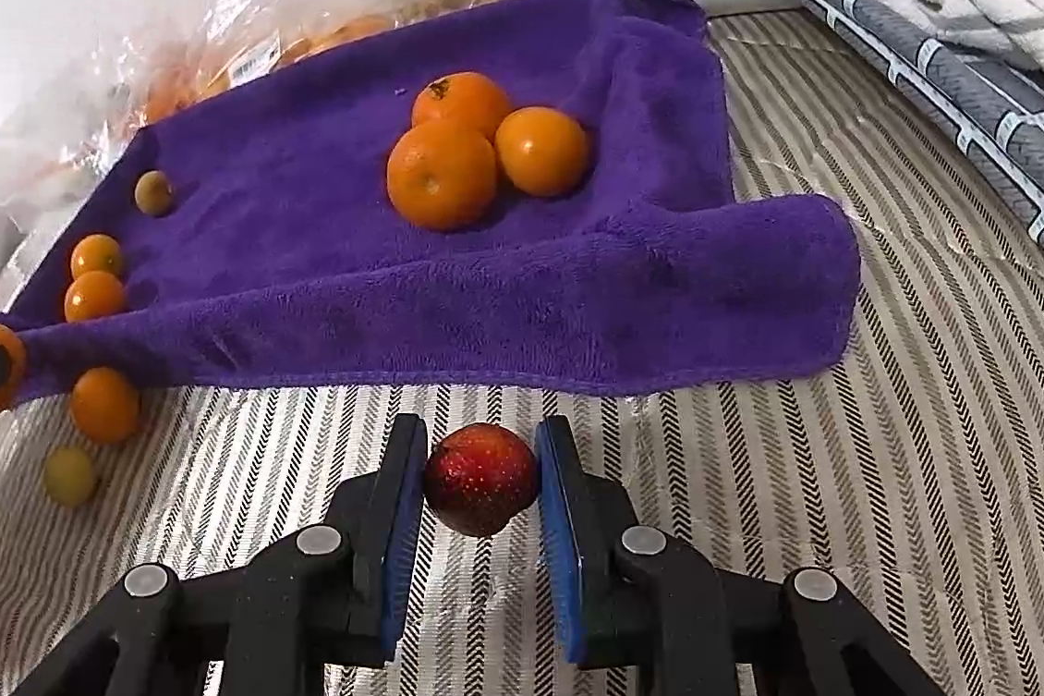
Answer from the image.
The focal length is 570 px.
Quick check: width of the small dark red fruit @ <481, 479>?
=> About 0.023 metres
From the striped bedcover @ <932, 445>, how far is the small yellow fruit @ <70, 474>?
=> About 0.279 metres
